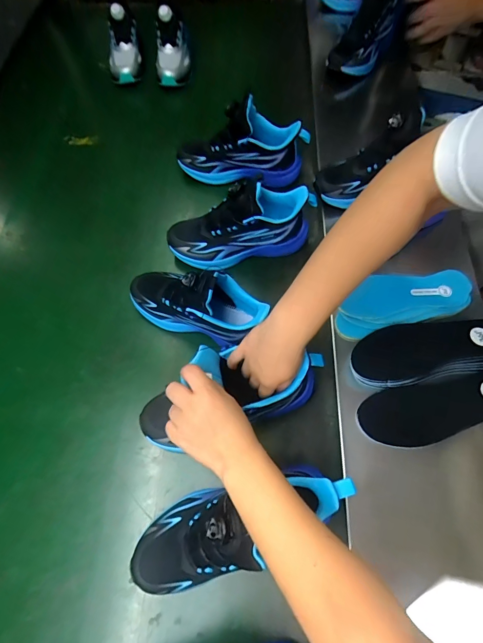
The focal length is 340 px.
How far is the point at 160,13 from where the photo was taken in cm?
79.2

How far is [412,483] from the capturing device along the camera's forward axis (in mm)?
451

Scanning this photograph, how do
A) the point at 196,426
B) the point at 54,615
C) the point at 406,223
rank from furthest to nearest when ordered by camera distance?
1. the point at 54,615
2. the point at 196,426
3. the point at 406,223

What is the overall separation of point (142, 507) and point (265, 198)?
49.4 centimetres

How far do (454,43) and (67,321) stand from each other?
1.303 m

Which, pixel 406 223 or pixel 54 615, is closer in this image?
pixel 406 223

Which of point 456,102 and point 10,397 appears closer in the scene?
point 10,397

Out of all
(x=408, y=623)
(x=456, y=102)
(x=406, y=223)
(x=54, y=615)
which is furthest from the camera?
(x=456, y=102)

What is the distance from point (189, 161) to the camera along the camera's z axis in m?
0.657

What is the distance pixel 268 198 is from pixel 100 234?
34.8 cm

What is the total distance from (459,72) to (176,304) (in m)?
1.380

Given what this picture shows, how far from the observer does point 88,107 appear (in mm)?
1235

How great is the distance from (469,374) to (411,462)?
0.479 ft

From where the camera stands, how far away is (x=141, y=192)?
0.692m

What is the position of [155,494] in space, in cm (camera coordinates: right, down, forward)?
(-11.4, 23.0, 45.0)

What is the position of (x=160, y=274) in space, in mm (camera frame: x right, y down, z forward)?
(-131, -77, 551)

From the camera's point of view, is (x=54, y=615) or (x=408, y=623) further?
(x=54, y=615)

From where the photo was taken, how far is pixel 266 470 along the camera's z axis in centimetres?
30.2

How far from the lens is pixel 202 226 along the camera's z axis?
56.7cm

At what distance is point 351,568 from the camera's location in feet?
0.796

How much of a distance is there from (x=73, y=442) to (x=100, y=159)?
59.0 centimetres

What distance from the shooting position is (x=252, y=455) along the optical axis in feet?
1.016

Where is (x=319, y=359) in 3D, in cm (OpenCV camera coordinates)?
(9.5, 4.6, 41.5)
